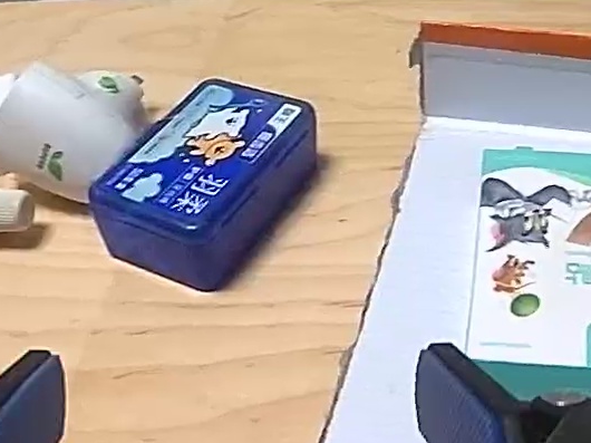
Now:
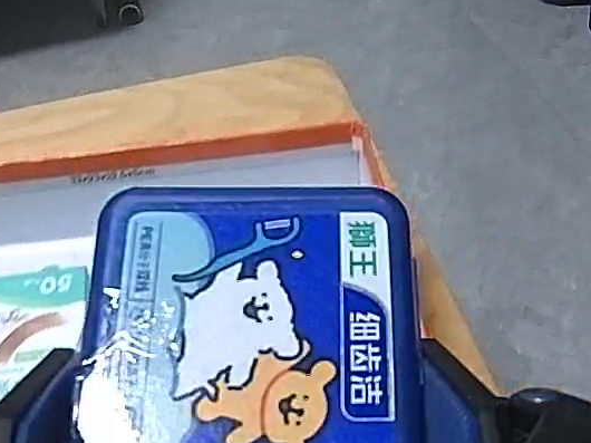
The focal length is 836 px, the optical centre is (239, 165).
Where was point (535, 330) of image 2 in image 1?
out of view
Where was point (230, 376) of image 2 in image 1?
out of view
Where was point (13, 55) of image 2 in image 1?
out of view
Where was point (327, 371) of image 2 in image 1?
out of view
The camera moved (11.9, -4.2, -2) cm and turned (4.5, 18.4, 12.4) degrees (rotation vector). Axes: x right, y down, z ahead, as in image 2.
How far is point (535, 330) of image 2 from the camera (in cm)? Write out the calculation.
Match in image 1: out of view, so can't triangulate
Estimated depth ≈ 78.6 cm
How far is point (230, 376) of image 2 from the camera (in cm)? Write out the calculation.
Match in image 1: out of view, so can't triangulate
Estimated depth ≈ 12.0 cm
